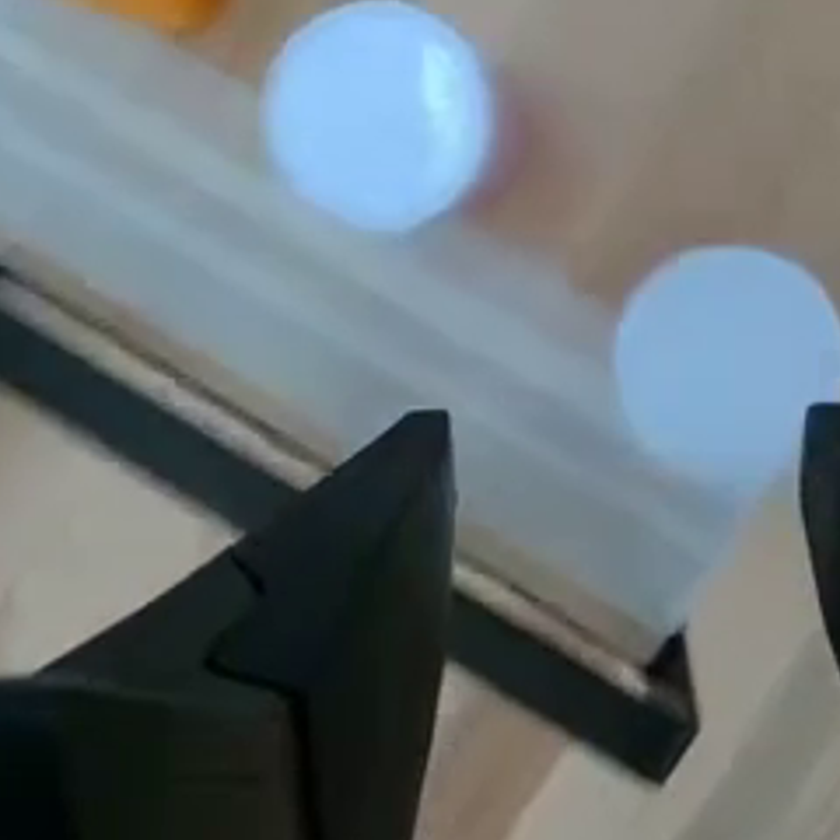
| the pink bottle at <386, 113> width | 1.1 in. |
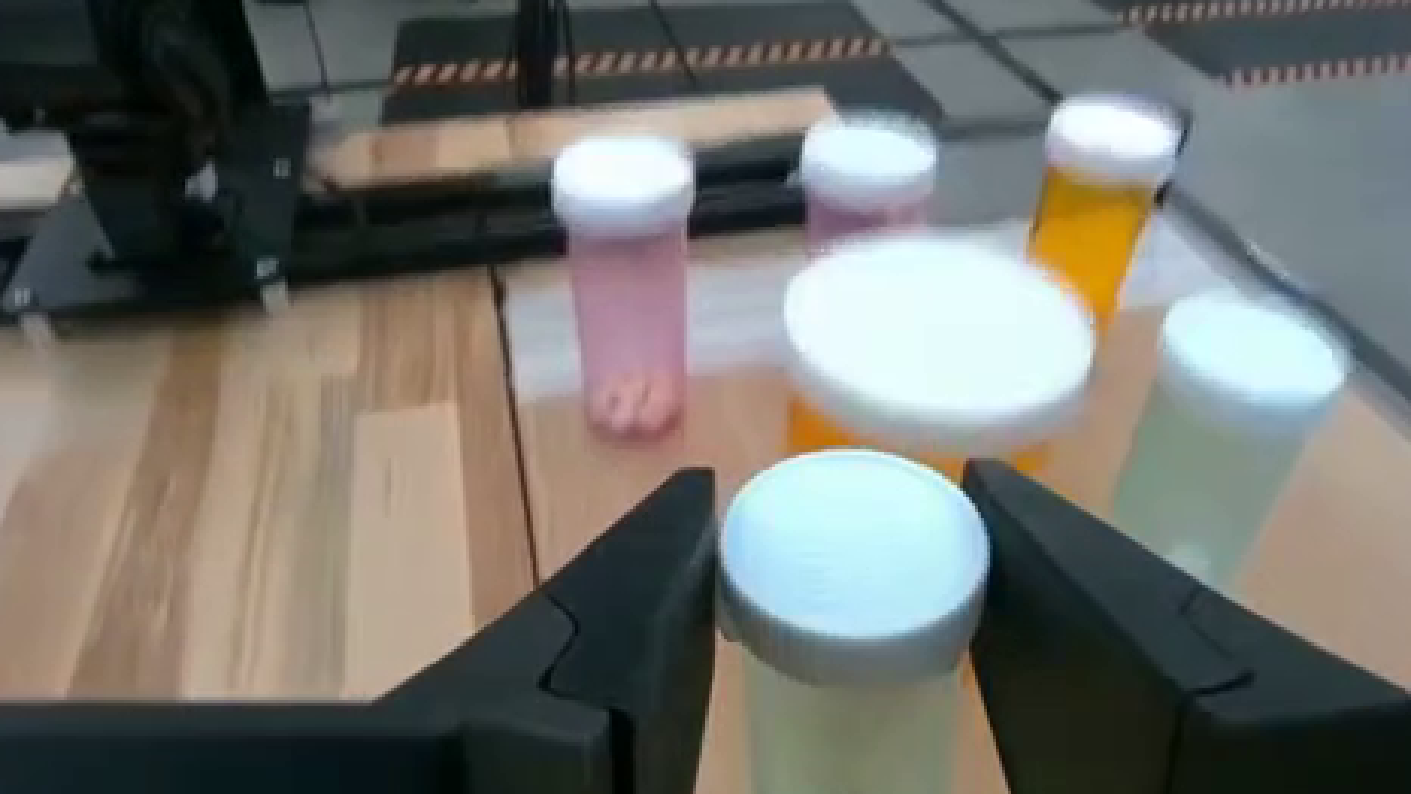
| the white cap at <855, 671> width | 1.0 in. |
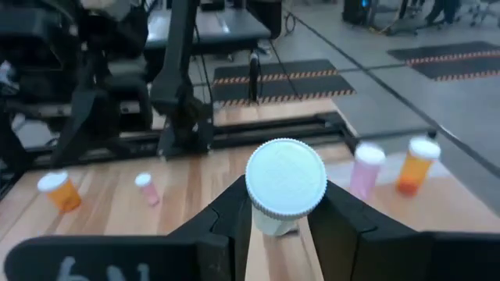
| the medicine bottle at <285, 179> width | 1.0 in. |
